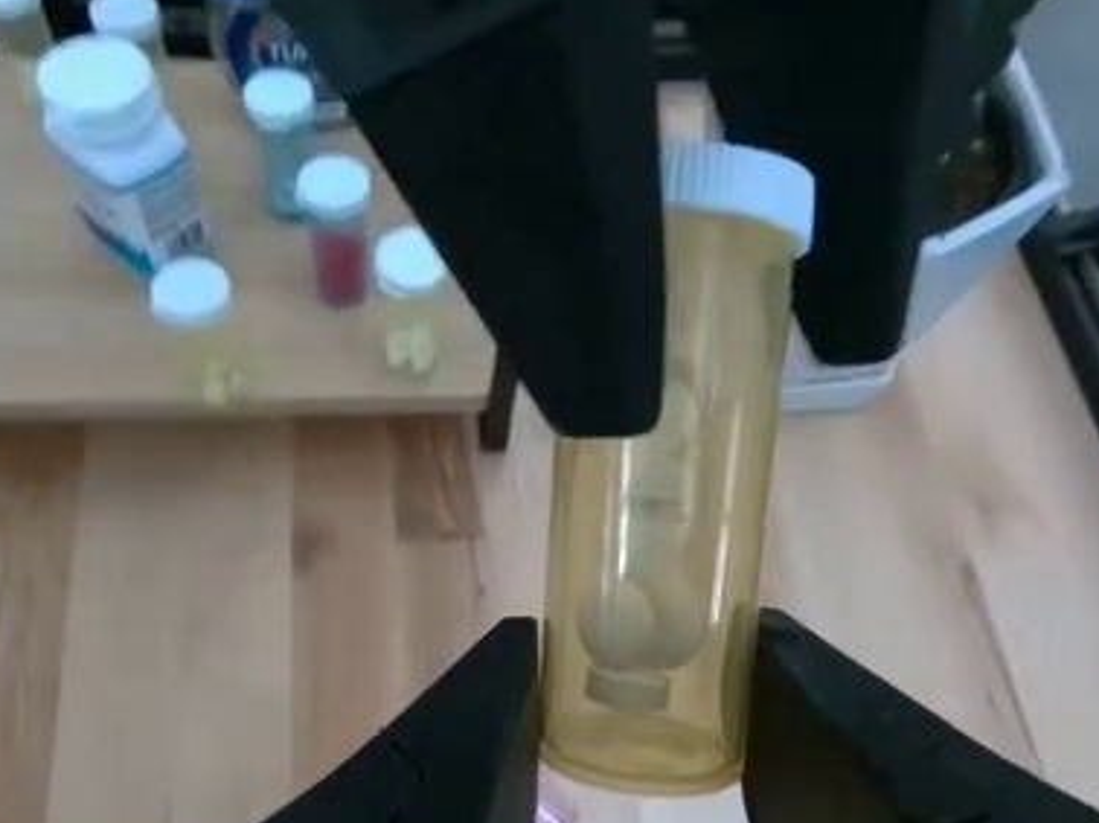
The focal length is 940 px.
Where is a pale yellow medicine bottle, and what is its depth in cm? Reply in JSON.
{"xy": [658, 492], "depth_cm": 9.3}
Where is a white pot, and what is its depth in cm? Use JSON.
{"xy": [963, 254], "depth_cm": 34.9}
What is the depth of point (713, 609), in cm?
9.5
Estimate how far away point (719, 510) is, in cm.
9.4
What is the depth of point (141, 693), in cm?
36.2
